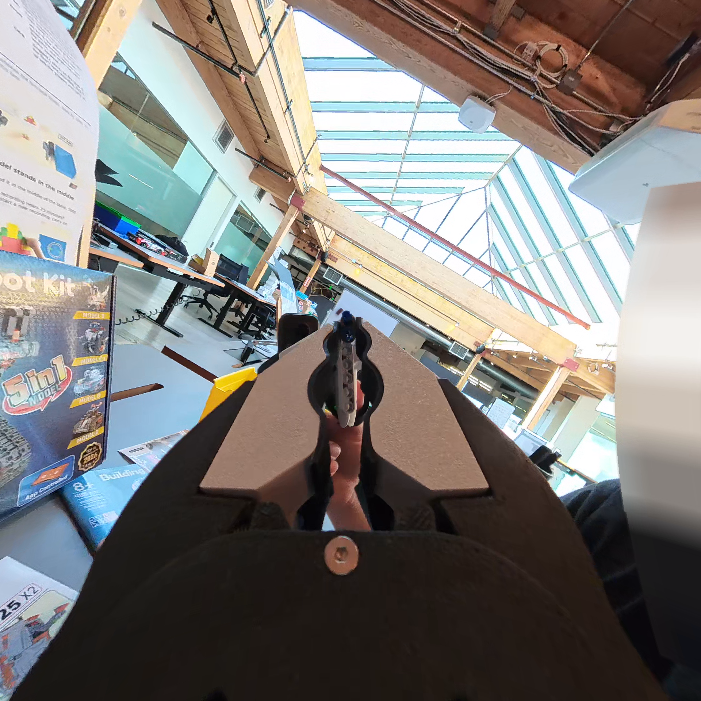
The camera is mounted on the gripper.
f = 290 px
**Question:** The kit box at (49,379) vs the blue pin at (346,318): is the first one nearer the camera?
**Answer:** no

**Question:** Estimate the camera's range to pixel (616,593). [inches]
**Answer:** roughly 11.1 inches

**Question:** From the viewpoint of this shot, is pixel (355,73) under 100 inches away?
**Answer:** no

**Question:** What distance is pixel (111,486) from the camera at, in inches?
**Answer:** roughly 13.8 inches

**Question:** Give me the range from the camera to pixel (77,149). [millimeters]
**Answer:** roughly 336 millimeters

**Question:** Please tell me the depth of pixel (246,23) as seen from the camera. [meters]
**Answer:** roughly 3.121 meters

